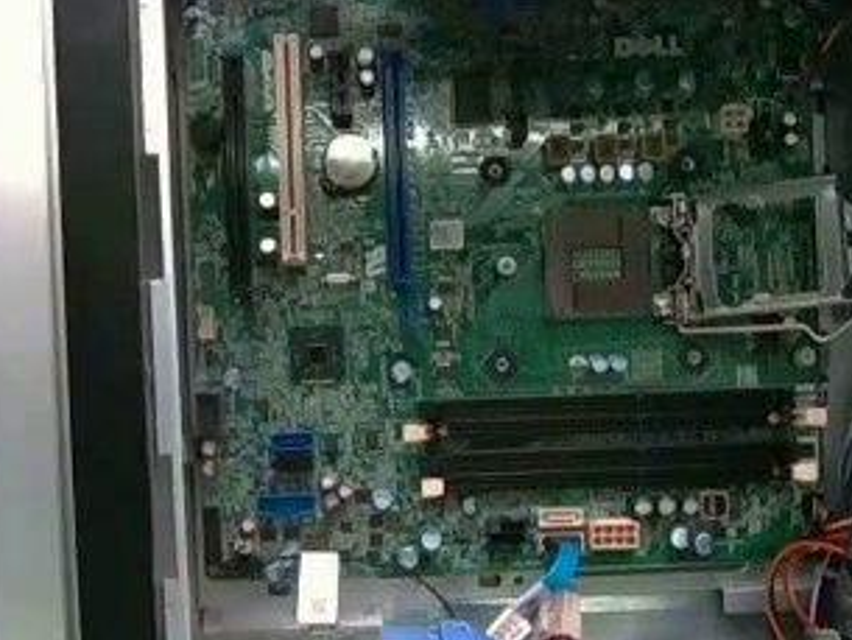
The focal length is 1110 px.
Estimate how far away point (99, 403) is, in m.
0.274
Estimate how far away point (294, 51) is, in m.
0.412
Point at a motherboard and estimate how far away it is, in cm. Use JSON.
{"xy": [523, 252], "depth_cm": 42.7}
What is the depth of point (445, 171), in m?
0.427
